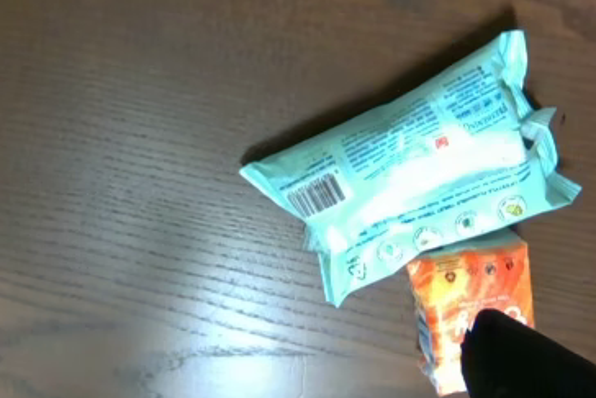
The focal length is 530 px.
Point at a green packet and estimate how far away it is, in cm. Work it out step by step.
Position in the image: (429, 172)
Opposite edges: (307, 235), (552, 110)
Apparent span = √((552 - 307)² + (235 - 110)²) = 275 px
True span ≈ 12.1 cm
Depth = focal length × true span / apparent span = 530 × 12.1 / 275 = 23.3 cm
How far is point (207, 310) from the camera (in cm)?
28.1
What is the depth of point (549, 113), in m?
0.231
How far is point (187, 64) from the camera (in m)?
0.246
